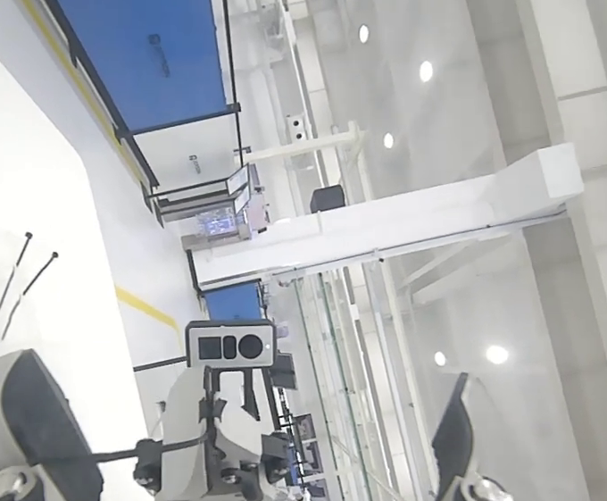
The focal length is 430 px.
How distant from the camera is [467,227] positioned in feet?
12.279

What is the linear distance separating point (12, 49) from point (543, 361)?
13.512 ft

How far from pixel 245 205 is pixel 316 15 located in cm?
253.8

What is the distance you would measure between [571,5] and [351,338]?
3529 millimetres

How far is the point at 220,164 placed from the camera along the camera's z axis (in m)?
3.883

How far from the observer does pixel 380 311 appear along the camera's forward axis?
5.289 metres

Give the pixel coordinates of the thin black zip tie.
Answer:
(118, 455)

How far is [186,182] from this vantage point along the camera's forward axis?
3984 millimetres

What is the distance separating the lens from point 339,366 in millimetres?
5230

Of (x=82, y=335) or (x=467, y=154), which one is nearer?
(x=82, y=335)

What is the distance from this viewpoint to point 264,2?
508.8cm

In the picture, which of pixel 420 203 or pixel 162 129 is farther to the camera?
pixel 420 203

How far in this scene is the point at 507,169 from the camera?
11.533 ft

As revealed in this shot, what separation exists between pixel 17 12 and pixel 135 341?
5.367 ft

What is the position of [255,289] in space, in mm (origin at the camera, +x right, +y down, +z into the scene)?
(-595, 494, 5055)

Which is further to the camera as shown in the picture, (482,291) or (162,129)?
(482,291)

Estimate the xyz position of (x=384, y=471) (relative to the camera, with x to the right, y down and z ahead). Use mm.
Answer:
(1098, 2872, 4943)

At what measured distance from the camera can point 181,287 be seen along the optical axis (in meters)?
4.217
